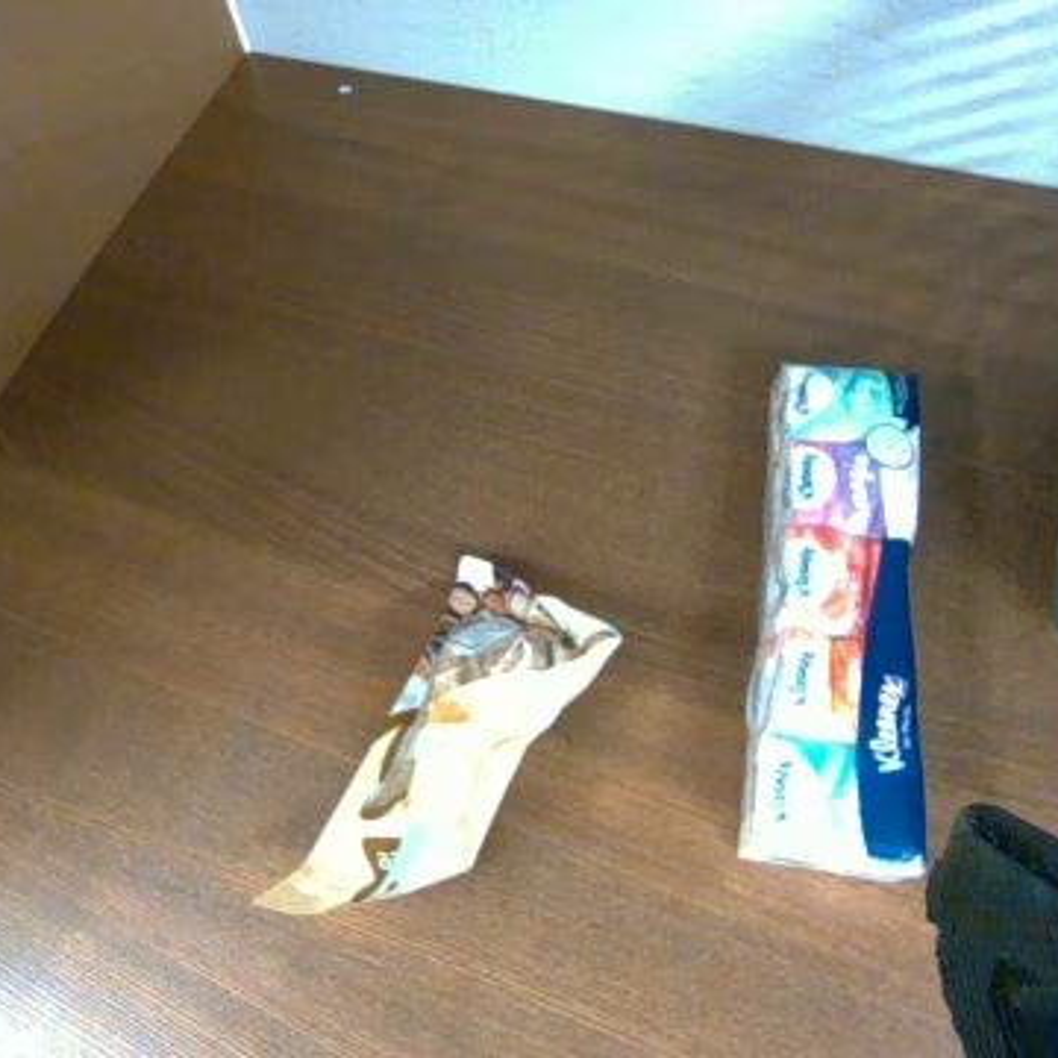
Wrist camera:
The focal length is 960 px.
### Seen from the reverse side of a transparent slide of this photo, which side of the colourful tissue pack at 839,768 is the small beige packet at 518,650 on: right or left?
right

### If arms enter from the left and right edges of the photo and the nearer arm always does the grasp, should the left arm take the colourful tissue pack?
no

